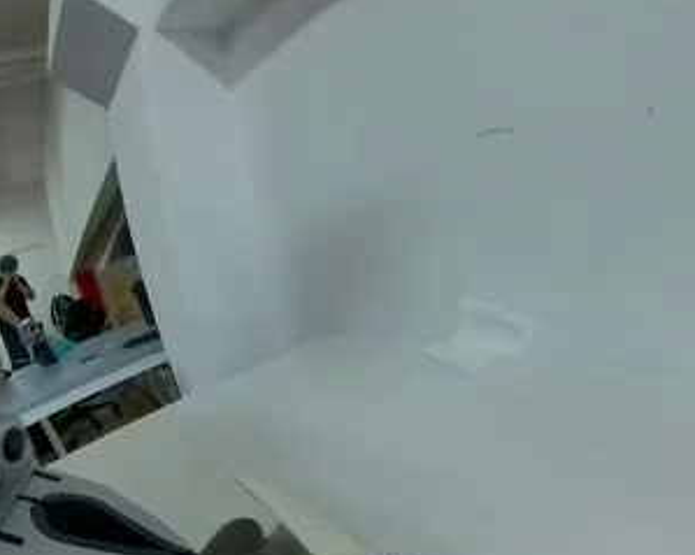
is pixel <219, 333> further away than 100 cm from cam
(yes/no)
No
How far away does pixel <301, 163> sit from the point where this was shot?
68.1 cm
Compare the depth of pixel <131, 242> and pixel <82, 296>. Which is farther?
Pixel <82, 296>
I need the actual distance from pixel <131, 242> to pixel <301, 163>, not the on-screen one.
78.8 cm
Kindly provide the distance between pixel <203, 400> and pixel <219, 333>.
30.8 cm
